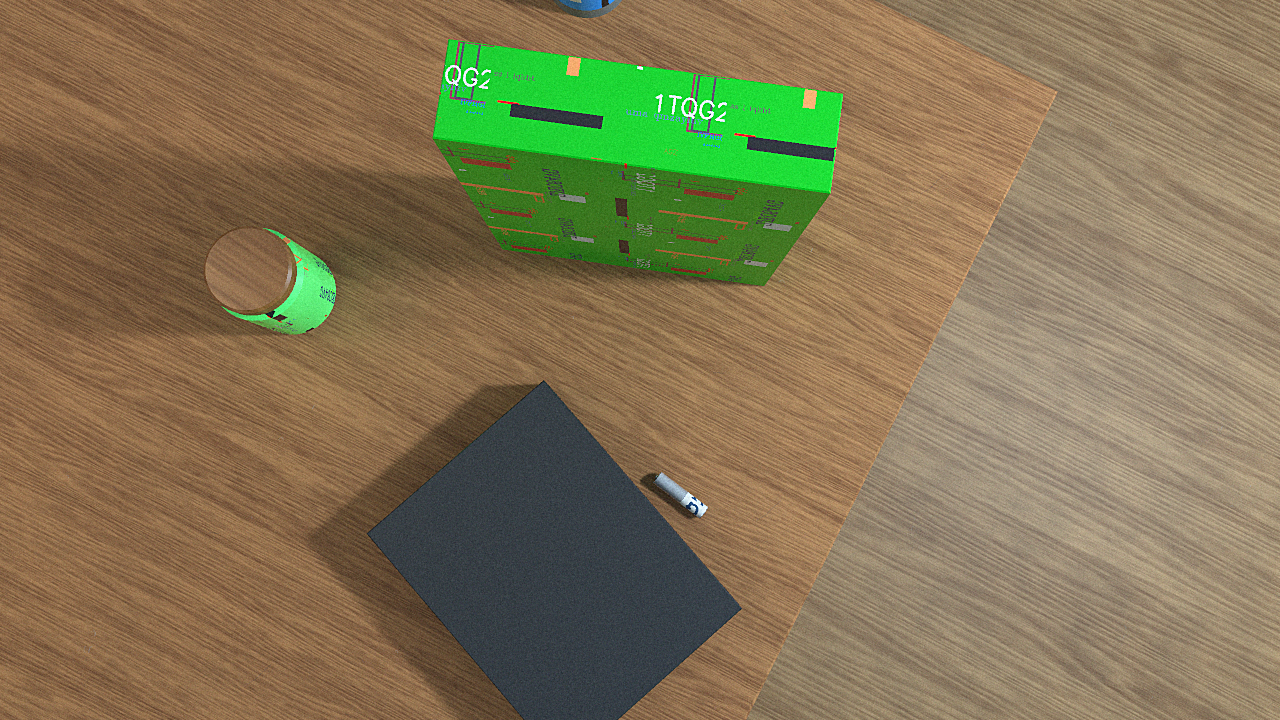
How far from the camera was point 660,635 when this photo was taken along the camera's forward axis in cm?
80.0

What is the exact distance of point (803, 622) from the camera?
61.16 inches

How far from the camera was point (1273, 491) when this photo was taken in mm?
1571

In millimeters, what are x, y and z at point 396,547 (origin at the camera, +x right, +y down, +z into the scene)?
(-175, 134, 806)

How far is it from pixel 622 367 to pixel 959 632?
911 mm

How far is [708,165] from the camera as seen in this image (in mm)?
566

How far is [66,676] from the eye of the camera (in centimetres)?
83.4

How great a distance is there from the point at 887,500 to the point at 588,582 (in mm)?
856

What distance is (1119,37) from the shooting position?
1631mm

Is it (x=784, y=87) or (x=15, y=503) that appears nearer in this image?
(x=784, y=87)

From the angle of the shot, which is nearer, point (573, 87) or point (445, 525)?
point (573, 87)

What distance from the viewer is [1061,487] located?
1.571 meters

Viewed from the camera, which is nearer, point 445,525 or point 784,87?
point 784,87

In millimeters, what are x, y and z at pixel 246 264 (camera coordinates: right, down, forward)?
(-264, -64, 752)

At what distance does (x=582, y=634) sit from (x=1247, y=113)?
4.425 feet

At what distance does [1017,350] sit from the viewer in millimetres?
1589

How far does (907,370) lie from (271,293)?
465mm
